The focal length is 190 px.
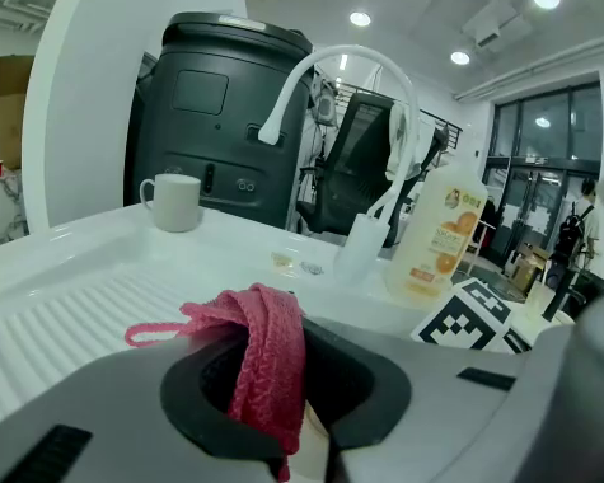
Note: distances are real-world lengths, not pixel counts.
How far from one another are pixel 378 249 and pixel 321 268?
10.6 centimetres

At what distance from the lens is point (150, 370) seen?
0.156 feet

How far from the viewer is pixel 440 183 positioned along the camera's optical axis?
0.264 metres

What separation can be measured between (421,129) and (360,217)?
62.6 cm

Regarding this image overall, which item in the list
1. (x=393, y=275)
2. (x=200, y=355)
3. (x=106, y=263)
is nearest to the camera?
(x=200, y=355)

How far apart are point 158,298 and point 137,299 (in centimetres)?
2.8

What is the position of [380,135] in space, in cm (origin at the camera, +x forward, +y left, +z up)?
(71.5, -33.9, 43.7)

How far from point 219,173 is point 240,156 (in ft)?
0.277

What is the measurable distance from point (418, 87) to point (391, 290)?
6.684 metres

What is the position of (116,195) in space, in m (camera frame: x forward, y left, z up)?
(0.409, 0.547, 0.129)

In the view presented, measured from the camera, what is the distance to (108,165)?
13.75 inches

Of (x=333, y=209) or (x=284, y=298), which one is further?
(x=333, y=209)

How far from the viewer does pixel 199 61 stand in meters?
0.376

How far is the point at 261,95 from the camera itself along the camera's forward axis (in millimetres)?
474

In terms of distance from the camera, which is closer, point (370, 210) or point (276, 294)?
point (276, 294)

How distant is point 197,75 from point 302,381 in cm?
70.0

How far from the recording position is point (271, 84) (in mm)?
469

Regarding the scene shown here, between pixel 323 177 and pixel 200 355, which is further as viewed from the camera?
pixel 323 177

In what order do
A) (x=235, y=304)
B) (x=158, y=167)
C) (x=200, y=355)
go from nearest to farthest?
(x=200, y=355) → (x=235, y=304) → (x=158, y=167)

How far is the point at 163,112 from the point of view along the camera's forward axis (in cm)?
41.3

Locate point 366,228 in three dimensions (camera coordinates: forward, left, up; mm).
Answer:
(292, -100, 20)

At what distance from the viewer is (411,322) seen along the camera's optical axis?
0.301 m

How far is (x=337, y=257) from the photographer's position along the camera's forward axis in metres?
0.346
